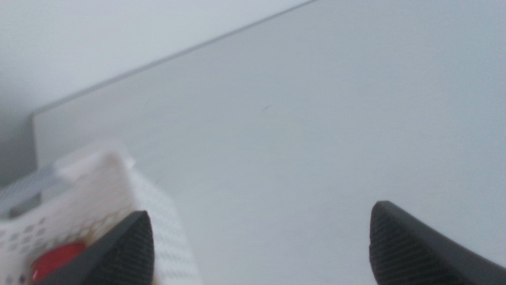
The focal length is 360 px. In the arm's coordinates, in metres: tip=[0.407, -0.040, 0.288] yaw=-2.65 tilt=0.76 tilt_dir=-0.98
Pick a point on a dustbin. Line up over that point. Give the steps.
Dustbin: at (87, 197)
Spot straight below the gripper: (287, 271)
Error right in the picture ≈ -0.170 m
Error up in the picture ≈ 0.063 m
Picture right, in the arm's axes = (cos(yaw), sin(yaw)) = (cos(-2.65), sin(-2.65)) = (-0.882, -0.472)
Picture up, in the arm's axes = (-sin(yaw), cos(yaw)) = (0.472, -0.882)
Move = error right × picture right + error up × picture up = -0.170 × (-0.882, -0.472) + 0.063 × (0.472, -0.882) = (0.180, 0.025) m
New position = tip + move = (0.407, -0.040) + (0.180, 0.025) = (0.587, -0.015) m
Distance to move = √(0.180² + 0.025²) = 0.182 m
Lined up already (within 0.02 m)? 0.182 ≥ 0.02, so no
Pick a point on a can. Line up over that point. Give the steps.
Can: at (54, 260)
Spot straight below the gripper: (287, 271)
Error right in the picture ≈ -0.231 m
Error up in the picture ≈ 0.016 m
Picture right, in the arm's axes = (cos(yaw), sin(yaw)) = (cos(-2.65), sin(-2.65)) = (-0.882, -0.472)
Picture up, in the arm's axes = (-sin(yaw), cos(yaw)) = (0.472, -0.882)
Move = error right × picture right + error up × picture up = -0.231 × (-0.882, -0.472) + 0.016 × (0.472, -0.882) = (0.211, 0.095) m
New position = tip + move = (0.407, -0.040) + (0.211, 0.095) = (0.618, 0.055) m
Distance to move = √(0.211² + 0.095²) = 0.231 m
Lined up already (within 0.02 m)? 0.231 ≥ 0.02, so no
